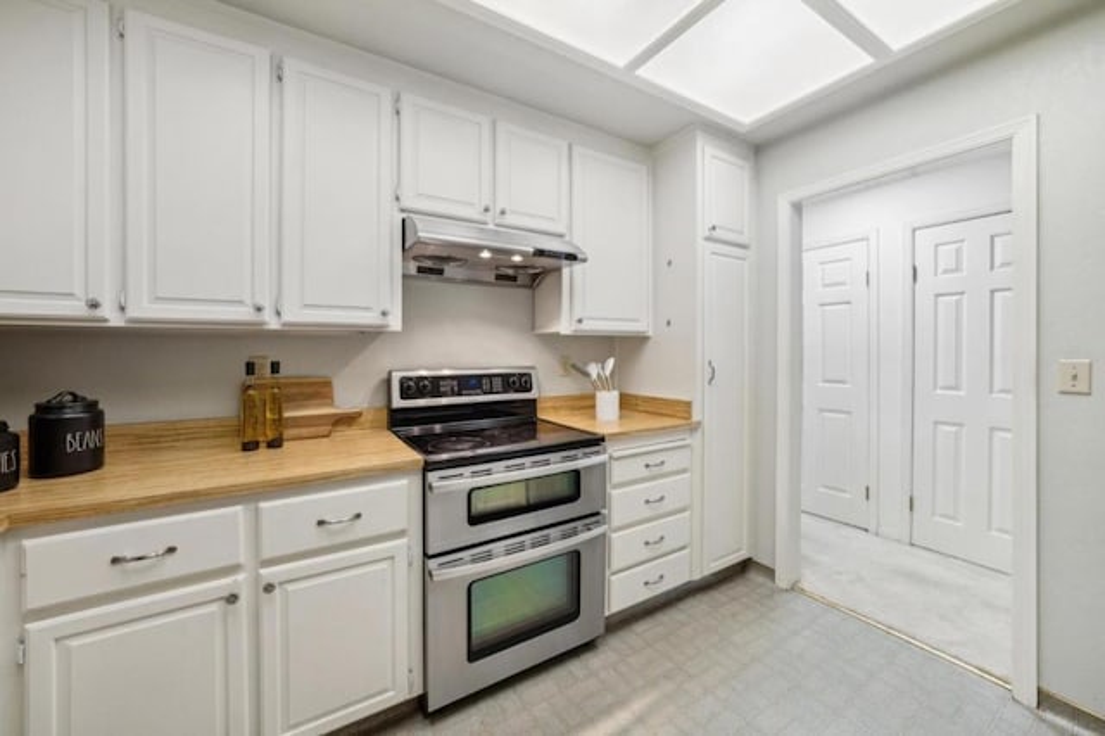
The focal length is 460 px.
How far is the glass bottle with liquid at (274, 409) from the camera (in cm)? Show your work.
Endpoints: (274, 359), (274, 449)
Real span ≈ 33.3 cm
Apparent span = 449 − 359 = 90 px
Depth = focal length × real span ÷ apparent span = 460 × 33.3 ÷ 90 = 170.2 cm
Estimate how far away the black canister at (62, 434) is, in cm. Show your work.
Endpoints: (66, 390), (66, 476)
Real span ≈ 24.9 cm
Apparent span = 476 − 390 = 86 px
Depth = focal length × real span ÷ apparent span = 460 × 24.9 ÷ 86 = 133.2 cm
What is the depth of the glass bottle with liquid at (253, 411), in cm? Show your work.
Endpoints: (251, 359), (251, 451)
Real span ≈ 33.9 cm
Apparent span = 451 − 359 = 92 px
Depth = focal length × real span ÷ apparent span = 460 × 33.9 ÷ 92 = 169.5 cm
